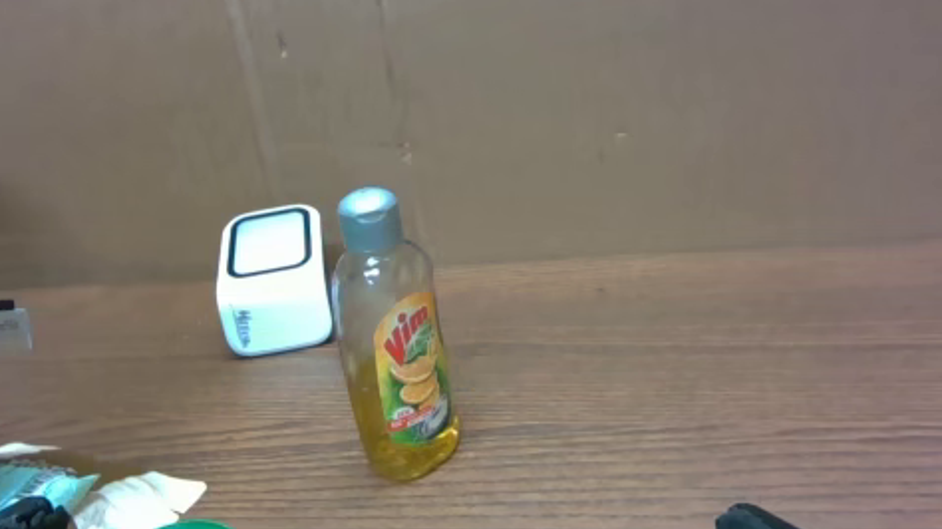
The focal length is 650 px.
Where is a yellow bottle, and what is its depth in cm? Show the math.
Position in the image: (382, 281)
Edge pixels: (338, 342), (438, 325)
Size in pixels = √((438 − 338)² + (342 − 325)²) = 101 px
True size ≈ 5.5 cm
Distance from the camera = focal length × true size ÷ size in pixels = 650 × 5.5 ÷ 101 = 35.4 cm
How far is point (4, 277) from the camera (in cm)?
80.1
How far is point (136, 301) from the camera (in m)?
0.692
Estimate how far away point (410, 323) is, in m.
0.336
